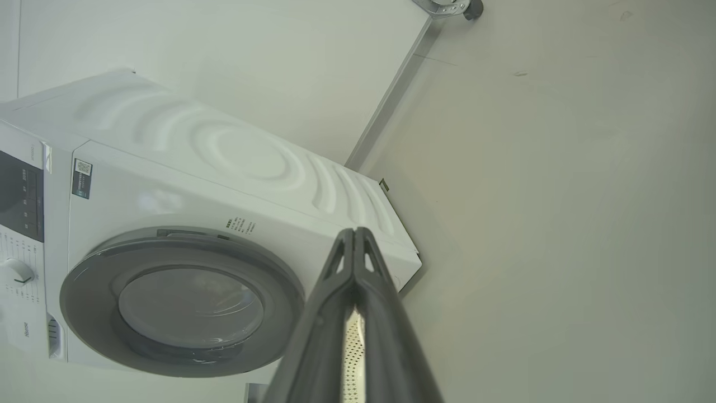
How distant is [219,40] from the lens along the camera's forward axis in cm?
69.1

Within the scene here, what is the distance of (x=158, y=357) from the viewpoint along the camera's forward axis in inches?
20.19
